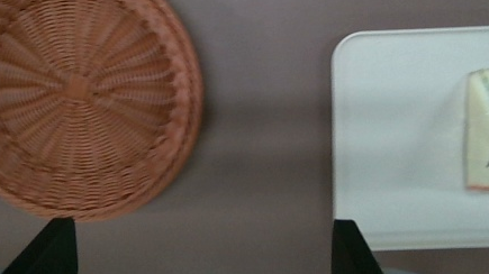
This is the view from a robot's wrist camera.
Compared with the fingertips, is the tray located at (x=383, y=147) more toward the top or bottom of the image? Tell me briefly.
The tray located at (x=383, y=147) is closer to the top edge than the fingertips.
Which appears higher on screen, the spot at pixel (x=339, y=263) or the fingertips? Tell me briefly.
The fingertips are higher in the image.
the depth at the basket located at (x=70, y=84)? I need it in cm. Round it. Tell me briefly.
The scene depth at the basket is 51 cm.
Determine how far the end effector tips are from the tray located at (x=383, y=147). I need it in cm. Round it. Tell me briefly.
The tray lies roughly 40 cm from the fingertips.
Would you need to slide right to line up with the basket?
No
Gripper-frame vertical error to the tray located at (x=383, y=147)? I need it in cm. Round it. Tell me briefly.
The gripper should go 8 cm down.
